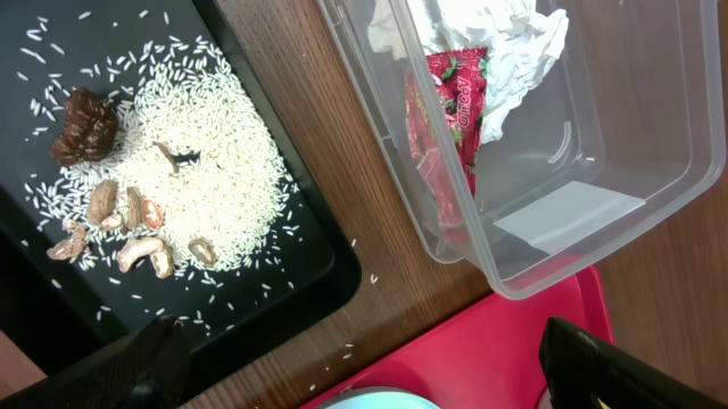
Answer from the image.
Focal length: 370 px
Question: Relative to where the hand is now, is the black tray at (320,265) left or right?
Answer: left

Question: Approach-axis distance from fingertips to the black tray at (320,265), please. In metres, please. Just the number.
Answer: 0.163

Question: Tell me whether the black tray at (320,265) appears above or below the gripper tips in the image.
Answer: above

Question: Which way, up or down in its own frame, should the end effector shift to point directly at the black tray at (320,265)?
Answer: down

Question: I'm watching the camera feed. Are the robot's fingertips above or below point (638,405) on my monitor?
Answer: above

